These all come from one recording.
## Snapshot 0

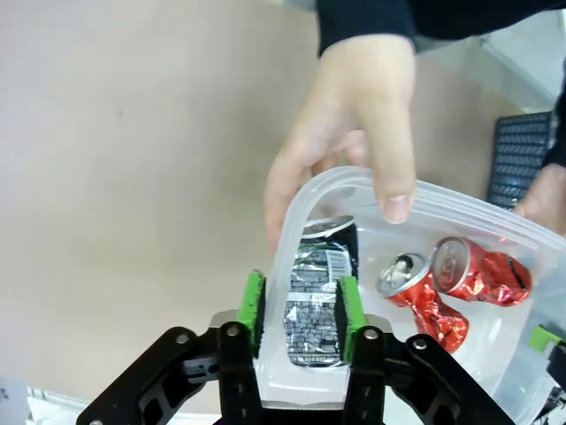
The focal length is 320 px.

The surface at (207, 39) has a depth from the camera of 13.0 inches.
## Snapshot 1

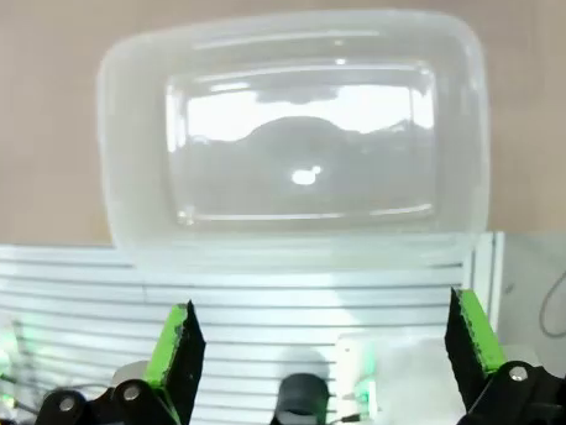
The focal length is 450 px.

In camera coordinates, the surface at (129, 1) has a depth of 17.6 inches.
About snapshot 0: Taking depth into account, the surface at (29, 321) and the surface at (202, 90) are 15.8 inches apart.
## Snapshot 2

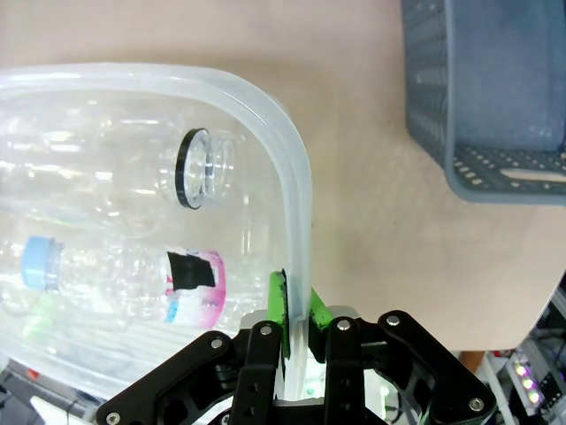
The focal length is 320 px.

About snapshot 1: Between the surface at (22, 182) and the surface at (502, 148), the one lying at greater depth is the surface at (22, 182).
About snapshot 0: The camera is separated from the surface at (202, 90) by 13.5 inches.
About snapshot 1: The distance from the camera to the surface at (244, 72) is 17.5 inches.
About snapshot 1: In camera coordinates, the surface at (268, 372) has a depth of 26.3 inches.
